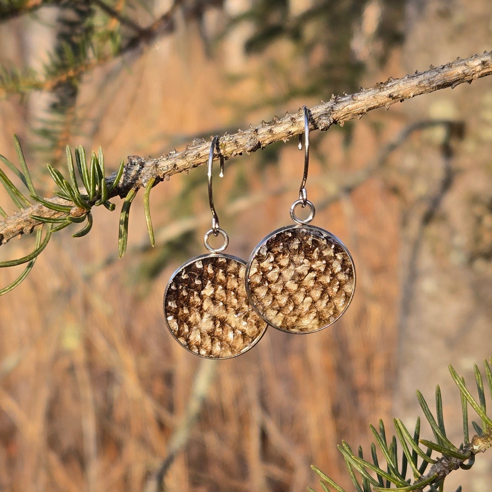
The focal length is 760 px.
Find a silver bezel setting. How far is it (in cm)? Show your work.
Pixel: (275, 234)
Edges: (268, 325), (320, 227)
Size in pixels = sqrt((320 - 268)^2 + (325 - 227)^2) = 111 px
Physical size ≈ 2.2 cm
Distance from the camera = focal length * physical size / size in pixels = 760 * 2.2 / 111 = 15.1 cm
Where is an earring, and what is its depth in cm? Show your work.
Pixel: (300, 269)
Edges: (297, 332), (306, 108)
Size in pixels = sqrt((306 - 297)^2 + (332 - 108)^2) = 224 px
Physical size ≈ 4.5 cm
Distance from the camera = focal length * physical size / size in pixels = 760 * 4.5 / 224 = 15.3 cm
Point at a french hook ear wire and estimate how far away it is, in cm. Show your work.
Pixel: (209, 183)
Edges: (214, 235), (215, 136)
Size in pixels = sqrt((215 - 214)^2 + (235 - 136)^2) = 99 px
Physical size ≈ 1.9 cm
Distance from the camera = focal length * physical size / size in pixels = 760 * 1.9 / 99 = 14.6 cm
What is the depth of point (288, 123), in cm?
12.6
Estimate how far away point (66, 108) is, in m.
0.159
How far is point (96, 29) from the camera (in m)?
0.158
